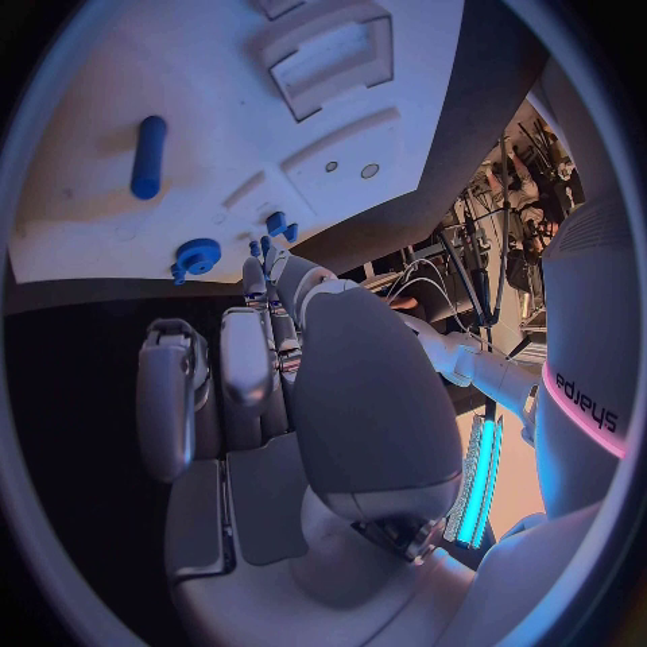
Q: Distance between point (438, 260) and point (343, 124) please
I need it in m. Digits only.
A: 1.566
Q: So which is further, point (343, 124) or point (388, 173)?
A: point (388, 173)
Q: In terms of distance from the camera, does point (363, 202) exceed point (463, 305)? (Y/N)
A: N
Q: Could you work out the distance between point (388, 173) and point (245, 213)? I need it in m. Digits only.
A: 0.179
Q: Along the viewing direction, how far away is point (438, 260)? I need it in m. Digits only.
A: 1.298
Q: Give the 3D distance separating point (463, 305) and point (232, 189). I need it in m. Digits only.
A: 1.635
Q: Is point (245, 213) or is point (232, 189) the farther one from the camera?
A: point (245, 213)
